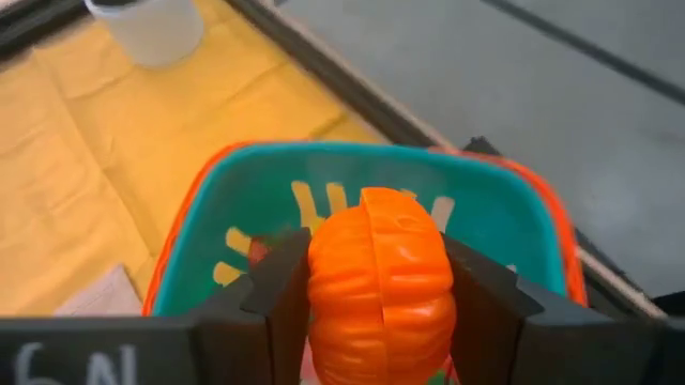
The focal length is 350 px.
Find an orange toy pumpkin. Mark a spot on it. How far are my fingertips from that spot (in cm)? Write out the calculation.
Where the fingertips would meet: at (374, 250), depth ≈ 10.9 cm
Orange toy pumpkin: at (381, 299), depth ≈ 7.4 cm
Ahead = object depth - fingertip depth = 7.4 - 10.9 = -3.5 cm
Right of the fingertips ≈ -0.2 cm
Down from the fingertips ≈ 0.5 cm
Straight-line distance = sqrt(ahead^2 + right^2 + down^2) = sqrt((-3.5)^2 + (-0.2)^2 + 0.5^2) = 3.5 cm
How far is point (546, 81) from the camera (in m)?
1.34
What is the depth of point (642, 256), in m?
1.04
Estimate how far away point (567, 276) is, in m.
0.17
